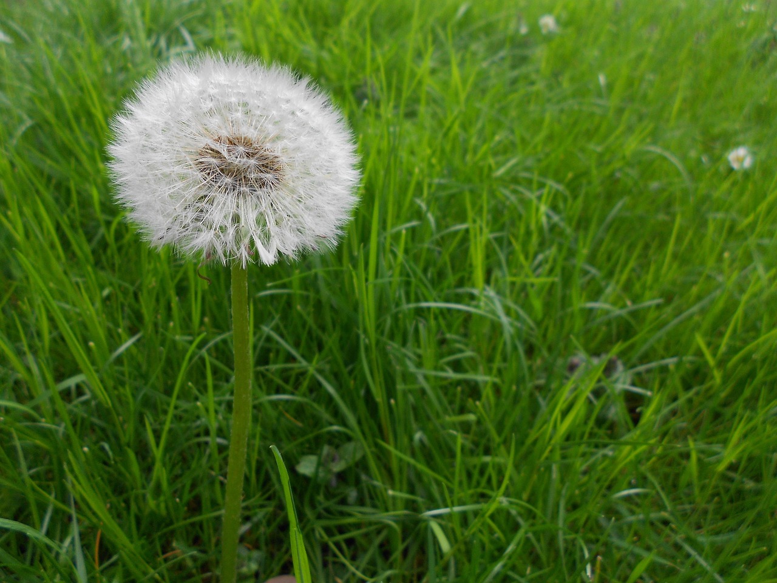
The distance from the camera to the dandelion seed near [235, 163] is 6 in.
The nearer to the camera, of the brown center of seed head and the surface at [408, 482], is the brown center of seed head.
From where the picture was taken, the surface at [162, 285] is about 8 in away.
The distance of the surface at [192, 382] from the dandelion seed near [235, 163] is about 3 in.
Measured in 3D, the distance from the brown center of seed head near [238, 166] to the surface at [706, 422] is 5 in.
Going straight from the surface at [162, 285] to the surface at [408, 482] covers 3 in.
